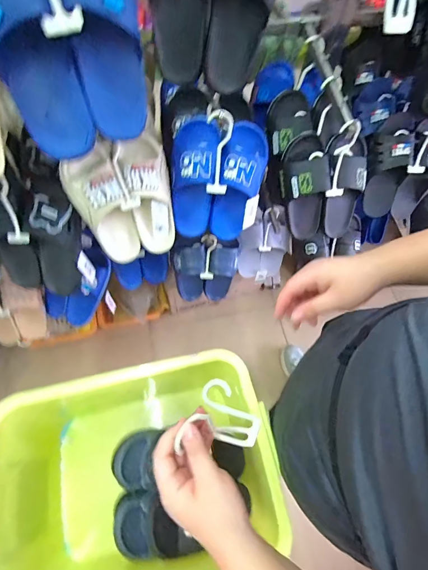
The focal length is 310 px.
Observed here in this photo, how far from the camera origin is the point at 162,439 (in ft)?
1.113

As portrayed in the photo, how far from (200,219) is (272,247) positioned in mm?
357

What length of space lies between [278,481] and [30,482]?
1.790ft

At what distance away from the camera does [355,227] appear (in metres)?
1.038

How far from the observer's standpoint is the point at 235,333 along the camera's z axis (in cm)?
144.8

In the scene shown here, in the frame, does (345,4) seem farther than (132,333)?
No

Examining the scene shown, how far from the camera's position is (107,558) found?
719 millimetres

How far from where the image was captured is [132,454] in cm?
67.2

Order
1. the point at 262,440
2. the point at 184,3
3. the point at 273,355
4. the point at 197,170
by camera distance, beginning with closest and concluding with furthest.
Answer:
the point at 184,3
the point at 262,440
the point at 197,170
the point at 273,355

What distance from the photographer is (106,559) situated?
71.7 centimetres

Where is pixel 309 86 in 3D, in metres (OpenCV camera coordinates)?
(0.239, -0.497, 0.785)

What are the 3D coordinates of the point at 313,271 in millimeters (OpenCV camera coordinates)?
(124, -17, 392)

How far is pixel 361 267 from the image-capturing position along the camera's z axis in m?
0.376

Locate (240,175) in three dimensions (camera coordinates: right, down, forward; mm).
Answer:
(59, -242, 694)

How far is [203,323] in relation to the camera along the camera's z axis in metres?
1.440

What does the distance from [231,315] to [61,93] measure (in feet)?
3.678

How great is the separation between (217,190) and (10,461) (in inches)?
26.92

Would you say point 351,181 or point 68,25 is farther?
point 351,181

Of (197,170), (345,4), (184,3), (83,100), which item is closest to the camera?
(83,100)

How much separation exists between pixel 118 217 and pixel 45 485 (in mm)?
652

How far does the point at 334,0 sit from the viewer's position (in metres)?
0.874

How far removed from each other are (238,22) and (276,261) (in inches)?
27.92

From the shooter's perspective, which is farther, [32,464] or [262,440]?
[32,464]
